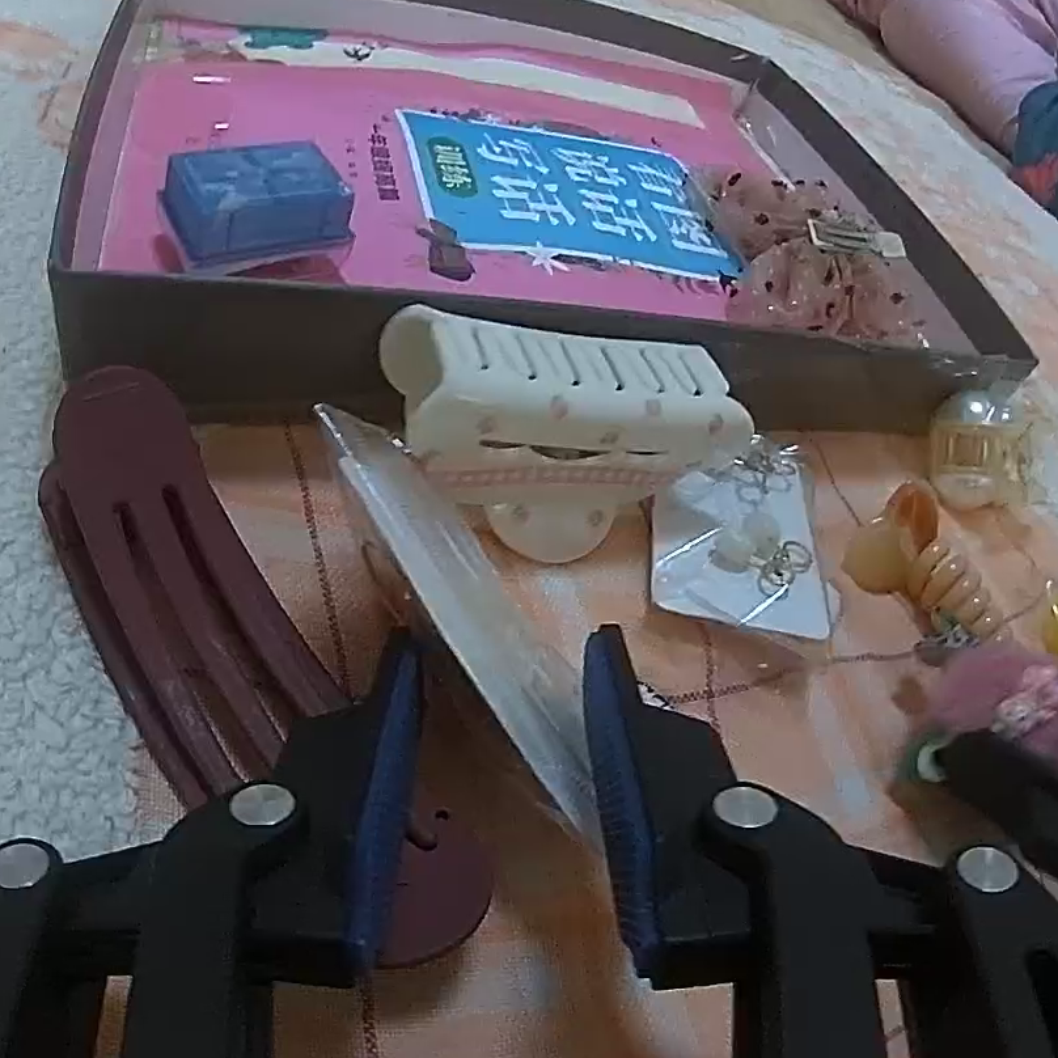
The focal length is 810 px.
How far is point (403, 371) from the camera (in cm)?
14.7
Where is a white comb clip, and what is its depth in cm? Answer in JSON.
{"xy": [547, 434], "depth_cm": 14.7}
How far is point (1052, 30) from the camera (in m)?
0.671
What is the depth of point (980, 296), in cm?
26.6
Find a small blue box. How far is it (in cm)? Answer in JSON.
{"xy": [235, 203], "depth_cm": 17.1}
